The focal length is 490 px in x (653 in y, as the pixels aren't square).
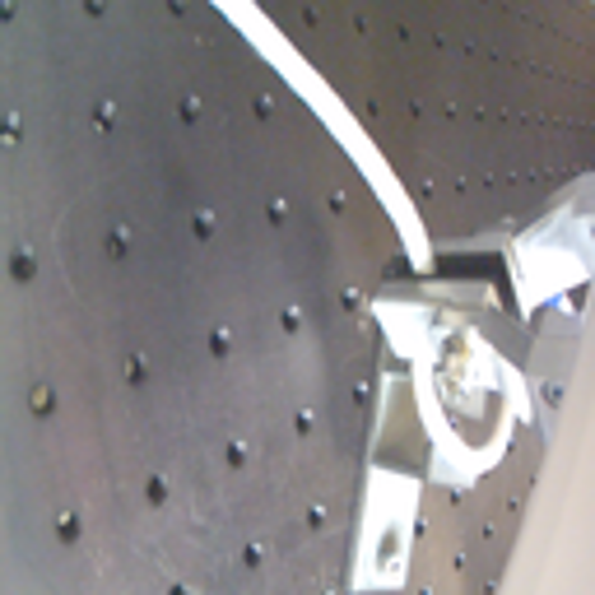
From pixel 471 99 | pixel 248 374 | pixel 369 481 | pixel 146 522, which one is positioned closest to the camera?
pixel 146 522

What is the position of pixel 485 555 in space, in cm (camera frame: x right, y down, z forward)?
(9.4, 9.4, 22.1)

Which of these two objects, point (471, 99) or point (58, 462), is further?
point (471, 99)

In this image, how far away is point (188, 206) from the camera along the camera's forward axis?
5.26 inches

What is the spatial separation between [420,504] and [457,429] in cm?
3.2

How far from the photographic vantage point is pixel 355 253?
0.170 meters

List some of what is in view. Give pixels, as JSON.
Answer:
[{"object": "cable", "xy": [332, 118]}]

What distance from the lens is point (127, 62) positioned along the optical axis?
123 millimetres

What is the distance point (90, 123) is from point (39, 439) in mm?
61

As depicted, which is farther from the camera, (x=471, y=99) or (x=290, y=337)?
(x=471, y=99)

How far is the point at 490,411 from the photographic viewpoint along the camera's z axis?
0.221m

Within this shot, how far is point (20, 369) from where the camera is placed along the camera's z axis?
10.6cm

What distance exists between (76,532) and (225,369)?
53 mm

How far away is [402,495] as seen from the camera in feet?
0.584

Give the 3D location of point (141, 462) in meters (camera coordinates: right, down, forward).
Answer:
(-0.040, 0.032, 0.124)

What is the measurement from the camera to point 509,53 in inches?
9.73

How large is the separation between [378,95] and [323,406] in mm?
90

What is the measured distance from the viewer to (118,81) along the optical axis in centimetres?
12.2
